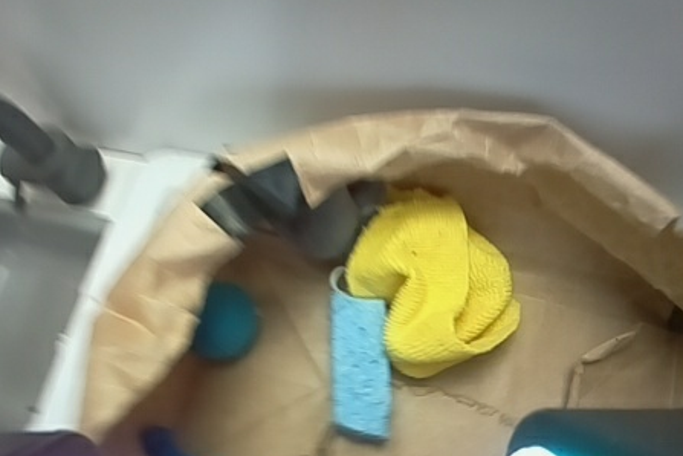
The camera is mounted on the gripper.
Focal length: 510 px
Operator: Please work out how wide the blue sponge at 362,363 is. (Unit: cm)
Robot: roughly 2.7 cm
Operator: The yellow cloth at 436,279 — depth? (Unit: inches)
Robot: roughly 9.1 in
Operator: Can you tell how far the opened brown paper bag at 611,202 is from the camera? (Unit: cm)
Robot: roughly 18.3 cm
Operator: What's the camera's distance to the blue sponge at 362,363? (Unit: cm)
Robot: roughly 23.7 cm
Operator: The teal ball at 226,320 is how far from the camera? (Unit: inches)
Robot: roughly 10.0 in
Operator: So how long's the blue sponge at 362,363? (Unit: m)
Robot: roughly 0.066 m
